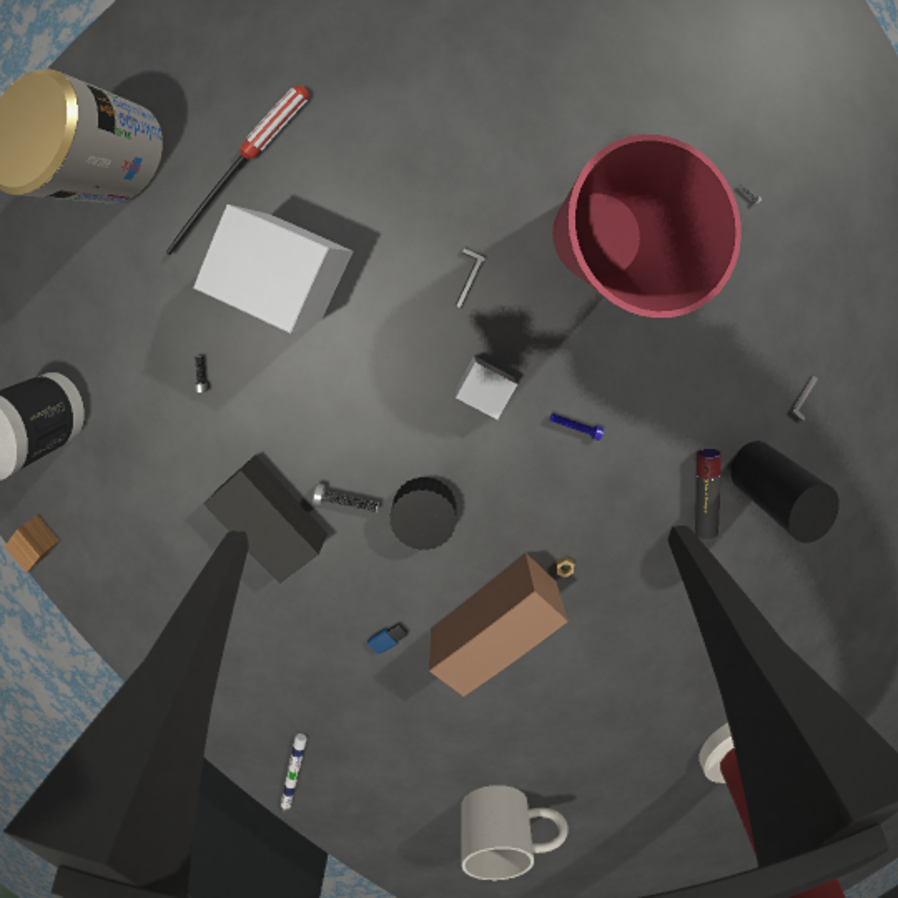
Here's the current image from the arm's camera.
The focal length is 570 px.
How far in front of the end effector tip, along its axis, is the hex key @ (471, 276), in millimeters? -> Approx. 248mm.
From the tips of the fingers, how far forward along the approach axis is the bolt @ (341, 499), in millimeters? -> 207mm forward.
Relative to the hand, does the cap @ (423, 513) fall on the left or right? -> Confirmed: left.
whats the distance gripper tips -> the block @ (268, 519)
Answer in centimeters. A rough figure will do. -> 27cm in a straight line.
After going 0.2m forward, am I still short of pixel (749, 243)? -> yes
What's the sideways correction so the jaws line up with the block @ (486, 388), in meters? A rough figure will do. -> It's 0.03m right.
